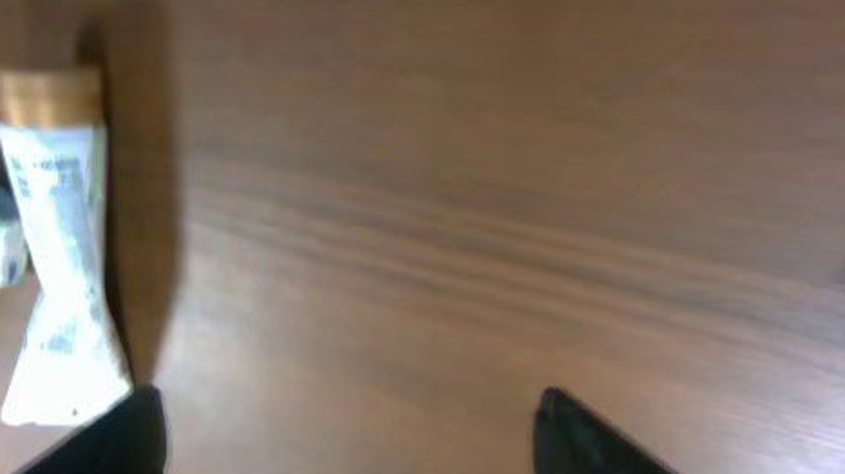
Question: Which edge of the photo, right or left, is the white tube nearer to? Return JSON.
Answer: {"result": "left"}

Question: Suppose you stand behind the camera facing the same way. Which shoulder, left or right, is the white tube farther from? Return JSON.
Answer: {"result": "right"}

